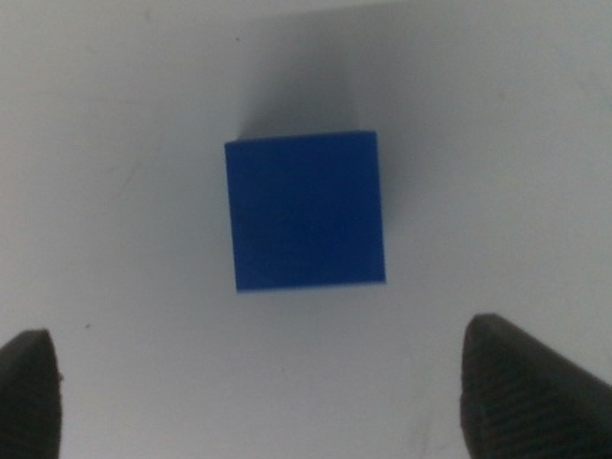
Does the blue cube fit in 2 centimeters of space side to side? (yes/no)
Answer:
No.
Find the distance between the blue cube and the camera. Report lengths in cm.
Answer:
19.9
